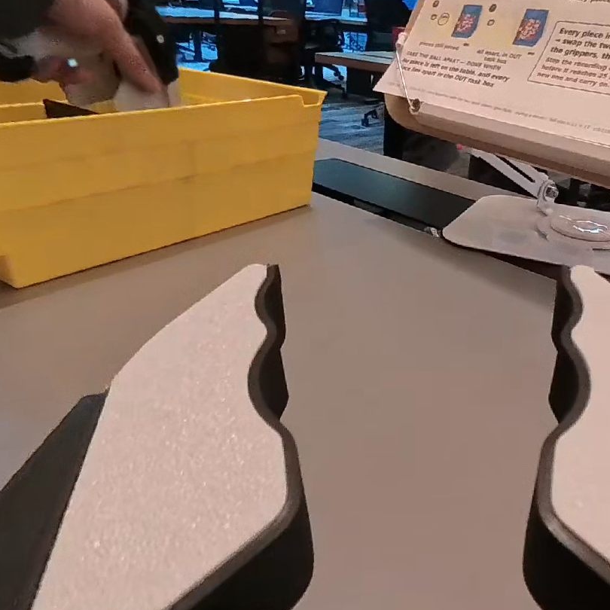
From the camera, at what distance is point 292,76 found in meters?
4.055

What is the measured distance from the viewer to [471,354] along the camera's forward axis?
0.335 metres

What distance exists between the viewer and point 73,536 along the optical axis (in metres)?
0.076

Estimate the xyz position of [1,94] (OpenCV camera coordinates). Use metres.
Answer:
(-0.245, -0.177, 0.569)

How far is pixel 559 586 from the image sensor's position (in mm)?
69

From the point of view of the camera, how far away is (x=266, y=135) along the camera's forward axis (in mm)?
508

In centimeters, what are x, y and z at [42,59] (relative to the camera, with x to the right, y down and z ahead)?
(-18.7, -18.2, 49.6)

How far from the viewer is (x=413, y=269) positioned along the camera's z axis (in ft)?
1.464

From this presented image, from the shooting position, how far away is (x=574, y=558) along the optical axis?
6.4 cm

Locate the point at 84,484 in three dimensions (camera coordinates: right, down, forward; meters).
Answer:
(-0.026, 0.023, 0.083)

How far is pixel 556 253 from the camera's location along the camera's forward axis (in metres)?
0.458

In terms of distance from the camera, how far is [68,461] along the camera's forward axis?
3.41 inches
